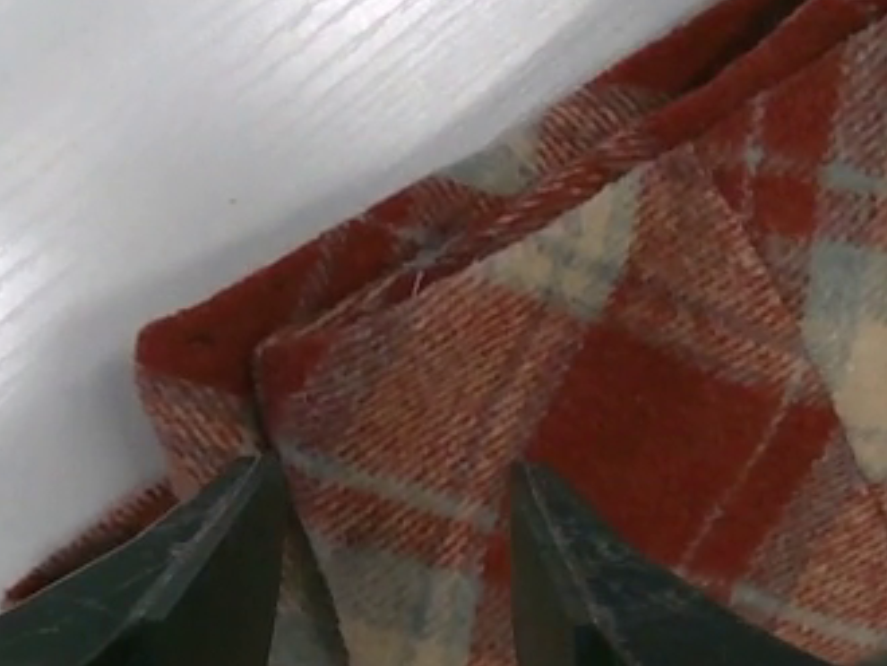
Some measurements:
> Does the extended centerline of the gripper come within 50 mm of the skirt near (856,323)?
nope
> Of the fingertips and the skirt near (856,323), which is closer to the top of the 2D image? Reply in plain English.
The skirt near (856,323) is nearer the top of the 2D image than the fingertips.
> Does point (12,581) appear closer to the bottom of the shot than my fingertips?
Yep.
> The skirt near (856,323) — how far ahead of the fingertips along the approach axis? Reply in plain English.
The skirt near (856,323): 35 mm.
